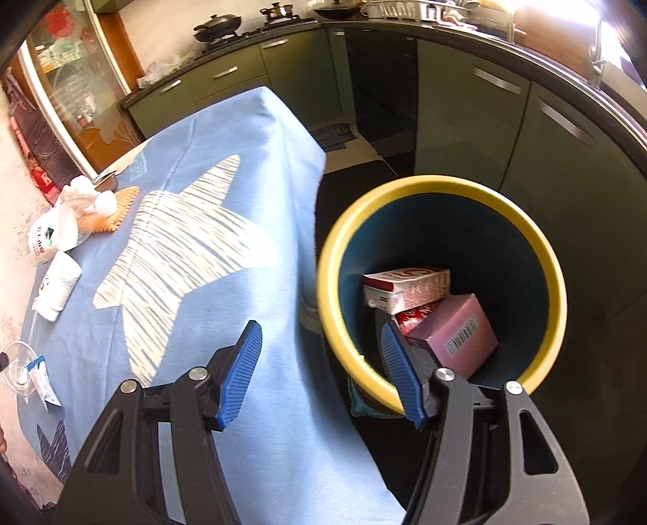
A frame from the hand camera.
pink box pixel = 452,335
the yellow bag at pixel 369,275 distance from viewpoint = No yellow bag in this image.
range to the spot at 244,429 = 10.4 centimetres.
range to the red-and-white carton at pixel 406,286 = 25.9 centimetres.
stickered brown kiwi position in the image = No stickered brown kiwi visible.
